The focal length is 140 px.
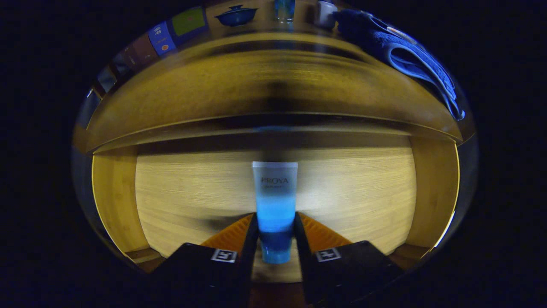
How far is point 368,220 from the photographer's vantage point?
0.139 m

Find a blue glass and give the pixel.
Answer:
(284, 9)

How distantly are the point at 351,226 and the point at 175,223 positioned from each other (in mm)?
241

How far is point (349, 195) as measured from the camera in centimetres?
14.0

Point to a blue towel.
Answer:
(410, 60)

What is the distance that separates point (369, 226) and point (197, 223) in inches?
9.07

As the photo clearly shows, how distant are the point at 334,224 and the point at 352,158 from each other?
9.1cm

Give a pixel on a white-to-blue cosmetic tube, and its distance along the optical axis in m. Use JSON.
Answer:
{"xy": [275, 201], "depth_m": 0.114}

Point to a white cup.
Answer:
(326, 13)

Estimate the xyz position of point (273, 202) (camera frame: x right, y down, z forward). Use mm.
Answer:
(-3, 42, 114)

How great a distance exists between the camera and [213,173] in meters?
0.139

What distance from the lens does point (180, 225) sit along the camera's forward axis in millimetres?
143

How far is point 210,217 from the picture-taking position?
5.60 inches

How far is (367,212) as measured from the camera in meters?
0.140

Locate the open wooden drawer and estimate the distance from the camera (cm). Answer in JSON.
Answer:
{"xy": [342, 188], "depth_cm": 14.0}

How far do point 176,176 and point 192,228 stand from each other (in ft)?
0.276

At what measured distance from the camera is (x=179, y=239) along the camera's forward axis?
0.142 m

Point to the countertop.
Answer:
[256, 47]

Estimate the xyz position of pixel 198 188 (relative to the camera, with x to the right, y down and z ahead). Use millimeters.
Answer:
(-91, 39, 140)

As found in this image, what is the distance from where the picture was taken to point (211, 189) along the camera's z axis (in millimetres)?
140
